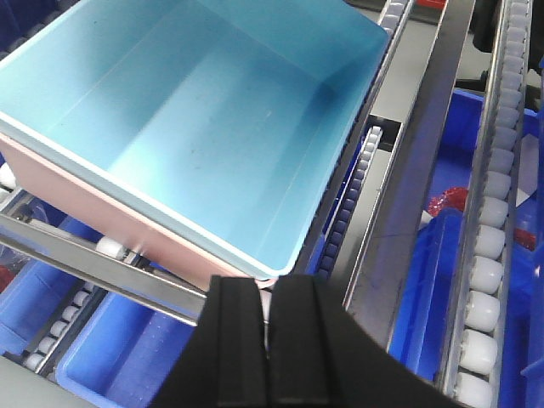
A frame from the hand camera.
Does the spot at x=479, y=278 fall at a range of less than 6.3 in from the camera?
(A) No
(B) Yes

A

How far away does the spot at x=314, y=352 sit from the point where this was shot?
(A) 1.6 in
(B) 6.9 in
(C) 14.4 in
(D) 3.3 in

D

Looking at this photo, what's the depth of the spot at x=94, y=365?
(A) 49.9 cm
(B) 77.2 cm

B

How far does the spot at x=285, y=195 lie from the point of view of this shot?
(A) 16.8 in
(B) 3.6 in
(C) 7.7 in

A

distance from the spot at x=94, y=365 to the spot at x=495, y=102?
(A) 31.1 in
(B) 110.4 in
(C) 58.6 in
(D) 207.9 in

A

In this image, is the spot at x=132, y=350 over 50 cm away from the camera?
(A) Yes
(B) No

A

